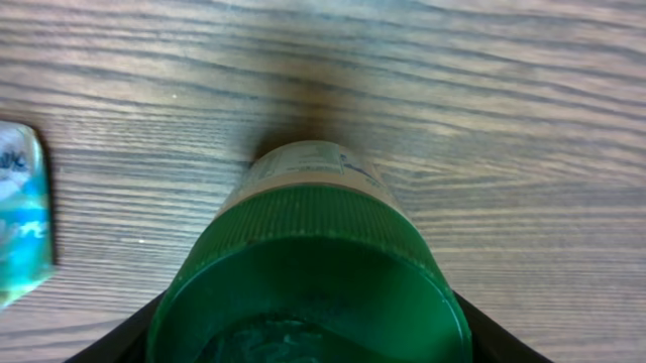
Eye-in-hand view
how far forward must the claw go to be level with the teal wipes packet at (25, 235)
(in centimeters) 4.1 centimeters.
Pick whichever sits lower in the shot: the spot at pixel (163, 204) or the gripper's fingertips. The gripper's fingertips.
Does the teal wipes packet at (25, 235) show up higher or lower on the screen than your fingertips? Higher.
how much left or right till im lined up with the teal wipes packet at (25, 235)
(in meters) Left: 0.123 meters.
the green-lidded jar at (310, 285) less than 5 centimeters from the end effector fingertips Yes.
